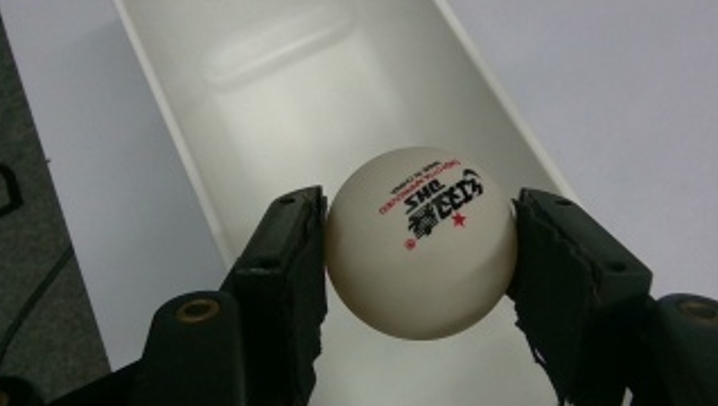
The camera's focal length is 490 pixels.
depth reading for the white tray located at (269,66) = 262 millimeters
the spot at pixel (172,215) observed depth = 246 millimeters
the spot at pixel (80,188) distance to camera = 257 millimeters
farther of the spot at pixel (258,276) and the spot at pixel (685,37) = the spot at pixel (685,37)
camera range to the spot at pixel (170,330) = 67 millimeters
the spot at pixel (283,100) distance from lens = 256 millimeters
